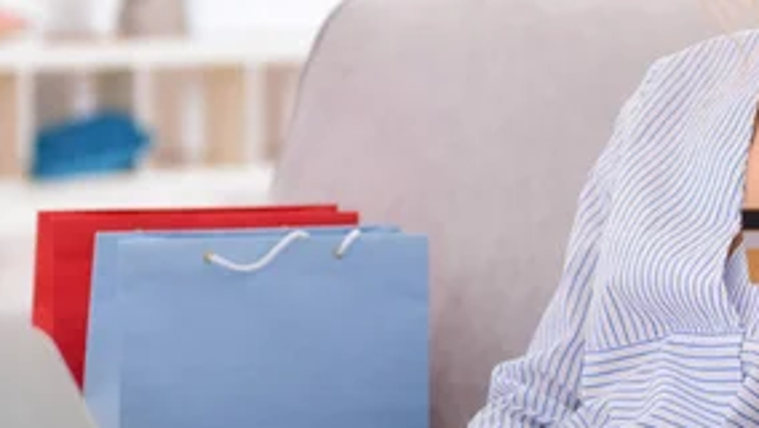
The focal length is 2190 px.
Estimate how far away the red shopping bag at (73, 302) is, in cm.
173.8
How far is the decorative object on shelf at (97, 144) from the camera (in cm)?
536.3
